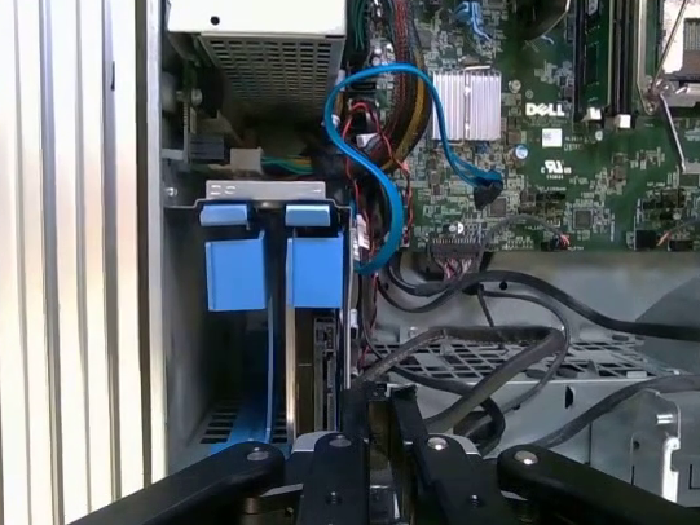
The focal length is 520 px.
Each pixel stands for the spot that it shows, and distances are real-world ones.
distance from the spot at pixel (211, 145) to the spot at pixel (35, 82): 20.3 cm
camera depth of the spot at pixel (382, 198): 26.6 cm
lens-to-spot at pixel (60, 98) distance: 32.2 cm
closest between the spot at pixel (211, 145) and the spot at pixel (387, 104): the spot at pixel (211, 145)
measured distance the spot at pixel (387, 104) to the spot at pixel (89, 272): 22.2 cm
the spot at pixel (89, 272) distance from lens: 33.1 cm
